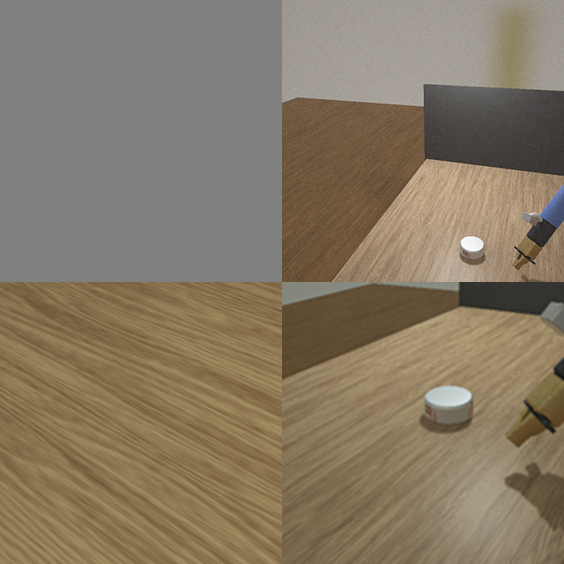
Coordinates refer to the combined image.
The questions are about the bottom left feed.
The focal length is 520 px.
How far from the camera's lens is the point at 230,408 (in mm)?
239

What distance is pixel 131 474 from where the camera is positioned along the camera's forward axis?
226 mm

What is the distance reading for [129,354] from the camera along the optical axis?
279mm

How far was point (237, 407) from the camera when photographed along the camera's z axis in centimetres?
23.8

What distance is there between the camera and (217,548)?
193 millimetres

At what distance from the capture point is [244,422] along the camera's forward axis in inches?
9.11

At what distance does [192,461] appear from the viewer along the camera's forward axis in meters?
0.223

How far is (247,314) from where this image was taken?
281 mm
